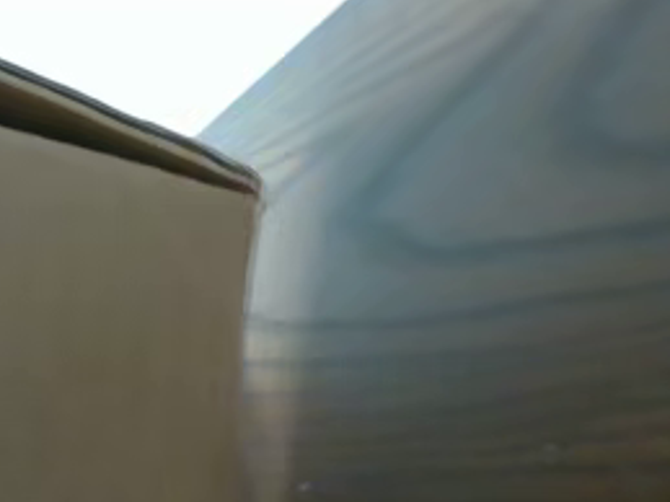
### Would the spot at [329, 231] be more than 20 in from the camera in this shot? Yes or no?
no

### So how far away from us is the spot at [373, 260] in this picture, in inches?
about 10.7 in

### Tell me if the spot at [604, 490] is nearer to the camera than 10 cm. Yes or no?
no

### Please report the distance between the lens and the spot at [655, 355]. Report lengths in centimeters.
about 16.8 cm

